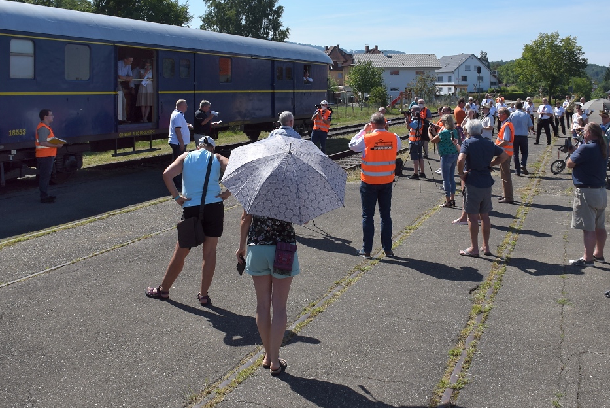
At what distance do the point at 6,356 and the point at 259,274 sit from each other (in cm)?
228

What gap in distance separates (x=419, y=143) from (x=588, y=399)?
10444mm

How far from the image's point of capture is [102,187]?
1364 cm

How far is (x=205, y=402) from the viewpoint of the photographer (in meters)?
4.88

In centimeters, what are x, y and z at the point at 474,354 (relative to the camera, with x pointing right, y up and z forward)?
(147, -131, 583)

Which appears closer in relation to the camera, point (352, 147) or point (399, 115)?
point (352, 147)

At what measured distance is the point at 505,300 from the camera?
7314mm

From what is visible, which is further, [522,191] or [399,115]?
[399,115]

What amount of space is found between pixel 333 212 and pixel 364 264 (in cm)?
314

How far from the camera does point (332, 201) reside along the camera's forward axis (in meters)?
5.20

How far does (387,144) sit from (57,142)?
6.57 metres

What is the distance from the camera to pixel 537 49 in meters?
65.9

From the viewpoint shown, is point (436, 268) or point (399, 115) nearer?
point (436, 268)

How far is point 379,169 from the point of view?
28.4 feet

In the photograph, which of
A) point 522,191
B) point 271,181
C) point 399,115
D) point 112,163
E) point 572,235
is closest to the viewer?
point 271,181

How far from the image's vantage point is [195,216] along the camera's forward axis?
6.69m

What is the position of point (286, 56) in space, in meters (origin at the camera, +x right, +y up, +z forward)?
(-0.65, 5.22, 23.40)

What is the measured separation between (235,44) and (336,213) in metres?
10.1

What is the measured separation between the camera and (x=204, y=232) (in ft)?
22.2

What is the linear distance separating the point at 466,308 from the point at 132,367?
11.4 feet

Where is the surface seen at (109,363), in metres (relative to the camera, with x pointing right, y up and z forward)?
(-1.61, -1.32, 5.48)

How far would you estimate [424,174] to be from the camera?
1612cm

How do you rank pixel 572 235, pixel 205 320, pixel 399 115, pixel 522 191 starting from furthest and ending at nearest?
pixel 399 115 > pixel 522 191 > pixel 572 235 > pixel 205 320
